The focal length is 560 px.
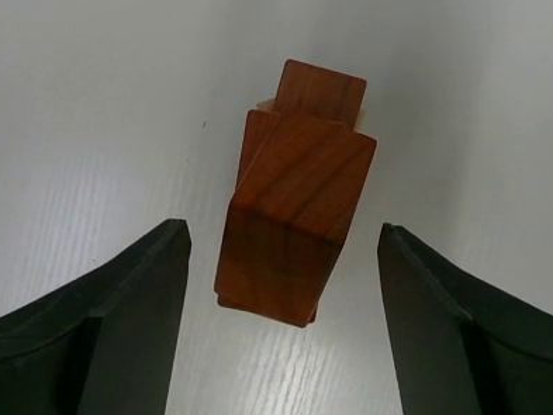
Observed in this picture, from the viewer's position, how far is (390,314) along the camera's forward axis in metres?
0.14

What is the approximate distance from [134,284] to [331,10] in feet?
0.69

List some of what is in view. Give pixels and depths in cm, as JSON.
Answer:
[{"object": "top block", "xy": [296, 214], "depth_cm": 13.9}]

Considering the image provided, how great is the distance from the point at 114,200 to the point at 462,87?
7.31 inches

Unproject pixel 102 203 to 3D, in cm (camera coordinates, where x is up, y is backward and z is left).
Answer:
(0.3, -29.1, 9.1)

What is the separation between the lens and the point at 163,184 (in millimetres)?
287

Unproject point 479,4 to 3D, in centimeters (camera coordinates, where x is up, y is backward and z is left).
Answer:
(10.0, -26.4, -10.0)

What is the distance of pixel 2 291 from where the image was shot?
0.983 ft

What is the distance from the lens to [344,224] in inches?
5.50

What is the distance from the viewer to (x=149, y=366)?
0.376 feet

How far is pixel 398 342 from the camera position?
0.13 metres

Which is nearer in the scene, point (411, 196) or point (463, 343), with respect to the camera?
point (463, 343)

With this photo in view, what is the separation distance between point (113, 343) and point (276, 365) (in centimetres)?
20.3

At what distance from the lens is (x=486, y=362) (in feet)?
0.24

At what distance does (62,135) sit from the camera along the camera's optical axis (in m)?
0.29

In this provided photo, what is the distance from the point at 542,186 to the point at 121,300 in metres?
0.23

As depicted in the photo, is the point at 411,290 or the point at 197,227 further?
the point at 197,227

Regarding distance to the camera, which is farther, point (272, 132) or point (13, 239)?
point (13, 239)
